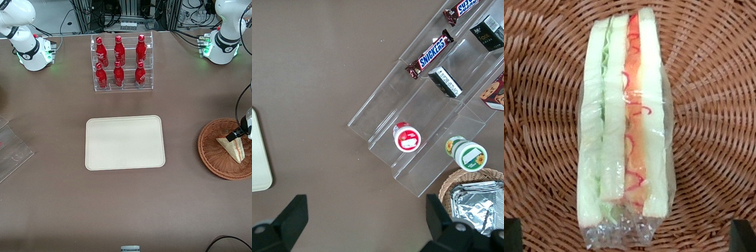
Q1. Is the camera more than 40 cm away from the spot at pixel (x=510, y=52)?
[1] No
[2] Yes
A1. 1

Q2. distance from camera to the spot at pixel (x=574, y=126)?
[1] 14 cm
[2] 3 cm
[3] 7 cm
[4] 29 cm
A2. 4

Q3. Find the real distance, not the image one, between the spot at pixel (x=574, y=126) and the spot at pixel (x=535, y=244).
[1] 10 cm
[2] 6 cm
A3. 1

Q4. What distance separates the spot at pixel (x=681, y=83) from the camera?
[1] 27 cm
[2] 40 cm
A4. 1

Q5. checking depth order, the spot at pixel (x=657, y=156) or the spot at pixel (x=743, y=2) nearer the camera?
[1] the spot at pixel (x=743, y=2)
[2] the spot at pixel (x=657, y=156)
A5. 2

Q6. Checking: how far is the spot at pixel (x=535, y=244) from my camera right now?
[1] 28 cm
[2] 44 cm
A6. 1

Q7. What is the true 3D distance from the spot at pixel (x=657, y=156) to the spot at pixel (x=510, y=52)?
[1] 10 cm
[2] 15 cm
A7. 2

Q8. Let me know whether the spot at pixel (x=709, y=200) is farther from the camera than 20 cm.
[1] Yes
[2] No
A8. 1

